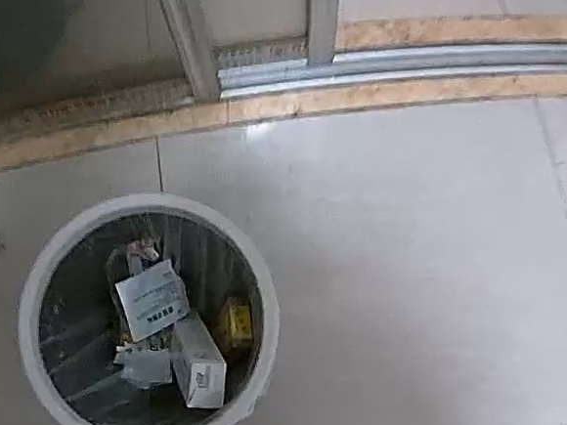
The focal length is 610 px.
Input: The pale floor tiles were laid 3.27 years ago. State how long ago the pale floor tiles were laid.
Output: 3.27 years ago
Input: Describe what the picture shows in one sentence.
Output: A round bin with a white rim, holding a few discarded boxes and packets, stands on a pale tiled floor near a sliding door track.
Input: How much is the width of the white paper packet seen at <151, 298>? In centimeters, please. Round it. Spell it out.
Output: seven centimetres
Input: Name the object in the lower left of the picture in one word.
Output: Bin
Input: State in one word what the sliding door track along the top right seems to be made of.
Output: Metal
